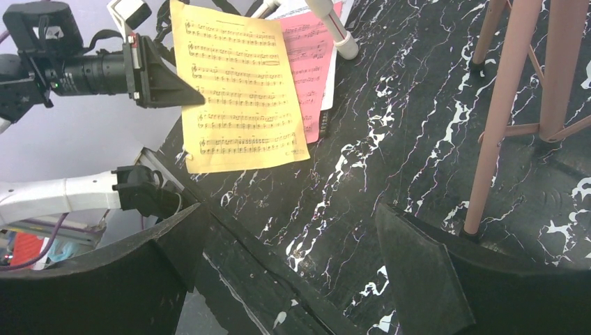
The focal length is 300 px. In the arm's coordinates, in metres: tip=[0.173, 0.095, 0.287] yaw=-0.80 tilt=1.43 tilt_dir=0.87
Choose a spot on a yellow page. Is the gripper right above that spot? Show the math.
Yellow page: at (242, 130)
Spot straight below the gripper: (424, 285)
Gap right in the image ≈ -0.217 m
Gap up in the image ≈ 0.253 m
Image right, in the arm's axes = (cos(yaw), sin(yaw)) = (cos(-0.80), sin(-0.80)) = (0.697, -0.717)
Image up, in the arm's axes = (-sin(yaw), cos(yaw)) = (0.717, 0.697)
Move = gap right × image right + gap up × image up = -0.217 × (0.697, -0.717) + 0.253 × (0.717, 0.697) = (0.030, 0.332) m
New position = tip + move = (0.173, 0.095) + (0.030, 0.332) = (0.203, 0.427) m
Distance to move = √(0.030² + 0.332²) = 0.333 m
Lined up (within 0.02 m)? 0.333 ≥ 0.02, so no
